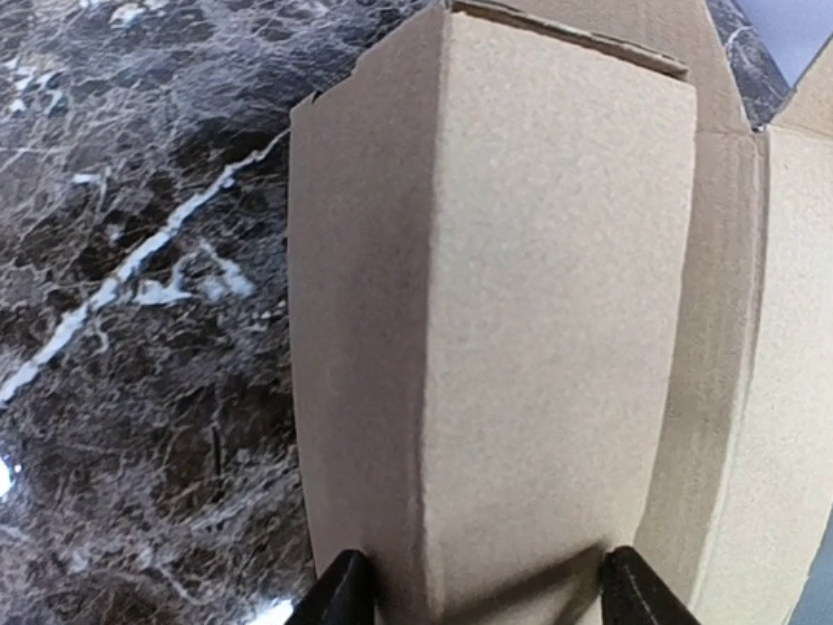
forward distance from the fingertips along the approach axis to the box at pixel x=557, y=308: 0.5 cm
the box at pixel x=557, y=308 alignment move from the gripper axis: Right by 0.8 cm / up by 5.5 cm
